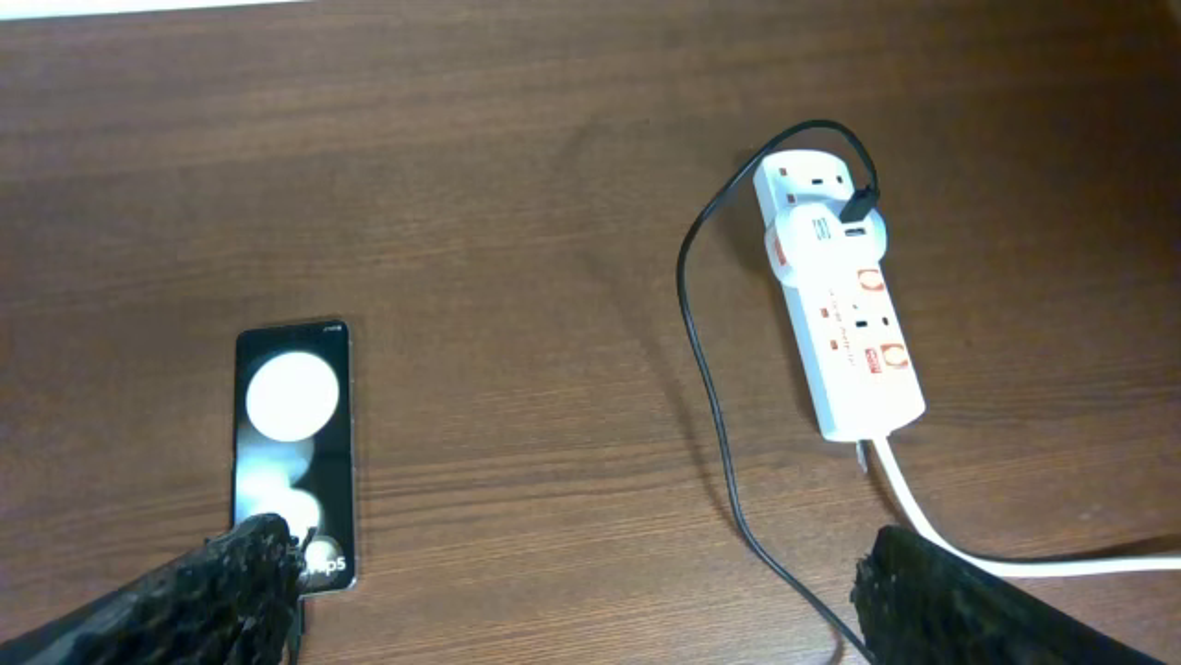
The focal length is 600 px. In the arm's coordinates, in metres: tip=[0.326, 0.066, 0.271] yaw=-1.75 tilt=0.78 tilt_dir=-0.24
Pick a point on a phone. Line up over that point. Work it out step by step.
Phone: pixel (292, 366)
Spot straight below the gripper: (558, 551)
Gap right in the image: about -0.173 m
Gap up in the image: about 0.110 m
Image right, in the arm's axes = (cos(yaw), sin(yaw)) = (cos(-1.75), sin(-1.75)) = (-0.178, -0.984)
Image up, in the arm's axes = (-sin(yaw), cos(yaw)) = (0.984, -0.178)
Move = gap right * image right + gap up * image up = -0.173 * (-0.178, -0.984) + 0.110 * (0.984, -0.178) = (0.139, 0.151) m
New position = tip + move = (0.326, 0.066) + (0.139, 0.151) = (0.465, 0.217) m
Length of the move = sqrt(0.139^2 + 0.151^2) = 0.205 m
Lined up before the move (within 0.02 m)? 0.205 >= 0.02, so no
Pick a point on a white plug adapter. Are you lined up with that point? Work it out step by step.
White plug adapter: pixel (825, 250)
Spot straight below the gripper: (558, 551)
Gap right in the image: about 0.163 m
Gap up in the image: about 0.178 m
Image right, in the arm's axes = (cos(yaw), sin(yaw)) = (cos(-1.75), sin(-1.75)) = (-0.178, -0.984)
Image up, in the arm's axes = (-sin(yaw), cos(yaw)) = (0.984, -0.178)
Move = gap right * image right + gap up * image up = 0.163 * (-0.178, -0.984) + 0.178 * (0.984, -0.178) = (0.146, -0.192) m
New position = tip + move = (0.326, 0.066) + (0.146, -0.192) = (0.472, -0.126) m
Length of the move = sqrt(0.146^2 + (-0.192)^2) = 0.241 m
Lined up (within 0.02 m)? 0.241 >= 0.02, so no
